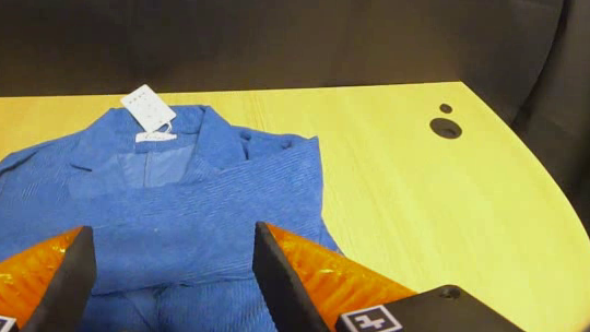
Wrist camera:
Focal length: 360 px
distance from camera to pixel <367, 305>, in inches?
4.0
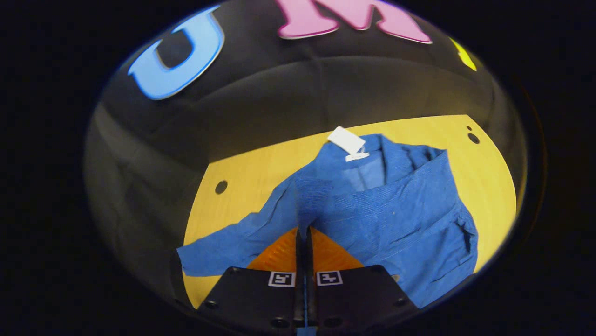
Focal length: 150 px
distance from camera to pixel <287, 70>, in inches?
10.1
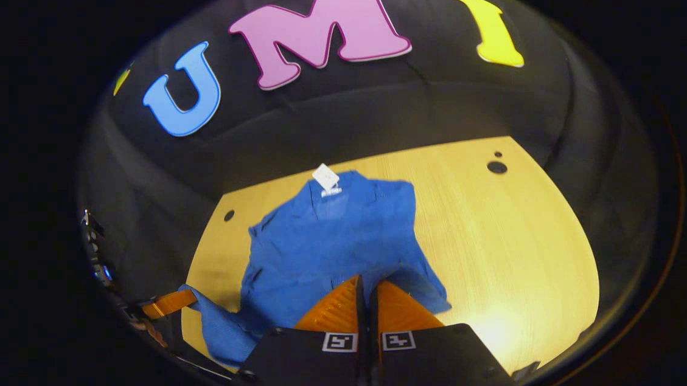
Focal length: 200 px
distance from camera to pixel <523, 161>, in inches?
14.5
